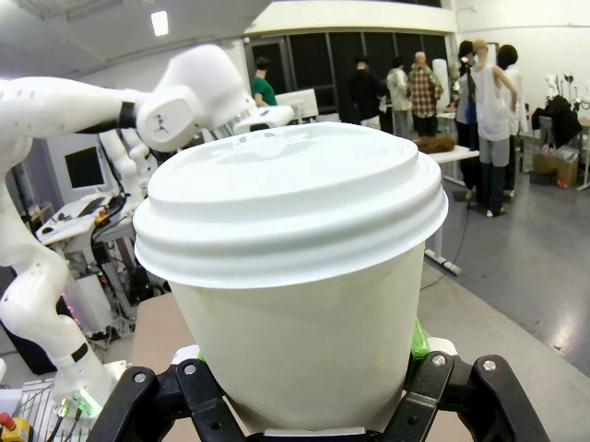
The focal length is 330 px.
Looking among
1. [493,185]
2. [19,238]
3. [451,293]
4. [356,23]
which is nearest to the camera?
[19,238]

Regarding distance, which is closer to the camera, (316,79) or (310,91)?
(310,91)

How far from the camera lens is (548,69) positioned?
4506mm

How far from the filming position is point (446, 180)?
160.65 inches

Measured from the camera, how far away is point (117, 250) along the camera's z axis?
212.8cm

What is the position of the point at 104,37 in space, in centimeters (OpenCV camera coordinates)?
(-241.1, -242.1, 328.6)

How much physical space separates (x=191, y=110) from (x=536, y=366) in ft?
6.09

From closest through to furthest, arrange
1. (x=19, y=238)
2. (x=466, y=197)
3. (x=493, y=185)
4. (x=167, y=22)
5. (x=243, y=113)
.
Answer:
(x=243, y=113) → (x=19, y=238) → (x=493, y=185) → (x=466, y=197) → (x=167, y=22)

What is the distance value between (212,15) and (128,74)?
7.279 ft

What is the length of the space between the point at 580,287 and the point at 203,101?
98.95 inches

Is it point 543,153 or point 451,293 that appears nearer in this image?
point 451,293

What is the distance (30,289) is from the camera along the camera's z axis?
53.1 centimetres

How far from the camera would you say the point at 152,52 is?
5096 mm

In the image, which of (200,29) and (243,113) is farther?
(200,29)

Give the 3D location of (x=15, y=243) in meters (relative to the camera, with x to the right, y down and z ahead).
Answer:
(-0.583, 0.032, 0.526)

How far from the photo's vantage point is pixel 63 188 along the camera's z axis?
485.0 cm

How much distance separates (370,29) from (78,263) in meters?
6.58

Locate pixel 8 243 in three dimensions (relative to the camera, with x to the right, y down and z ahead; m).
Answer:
(-0.596, 0.032, 0.517)

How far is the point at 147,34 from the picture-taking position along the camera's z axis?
3.99 m

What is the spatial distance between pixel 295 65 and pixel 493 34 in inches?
177.70

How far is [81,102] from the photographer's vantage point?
0.47 metres

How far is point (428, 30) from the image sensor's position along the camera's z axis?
6.19 meters

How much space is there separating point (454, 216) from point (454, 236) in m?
0.44
